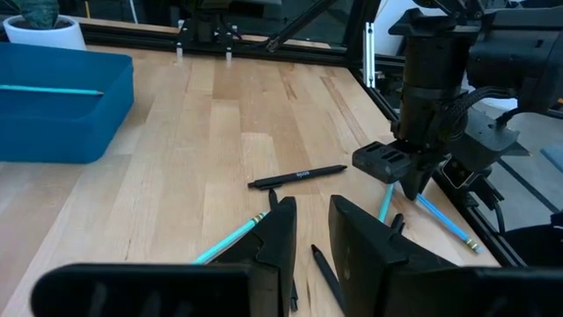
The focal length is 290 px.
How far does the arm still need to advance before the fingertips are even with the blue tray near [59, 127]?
7.7 inches more.
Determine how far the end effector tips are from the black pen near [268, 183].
Around 9.6 inches to the black pen near [268, 183].
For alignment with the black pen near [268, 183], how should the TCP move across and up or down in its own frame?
To center the black pen near [268, 183] on the tool axis, the gripper moves 1.2 inches to the left and 3.6 inches down.
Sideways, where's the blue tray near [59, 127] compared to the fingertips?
9.8 inches to the left to line up with the blue tray near [59, 127].
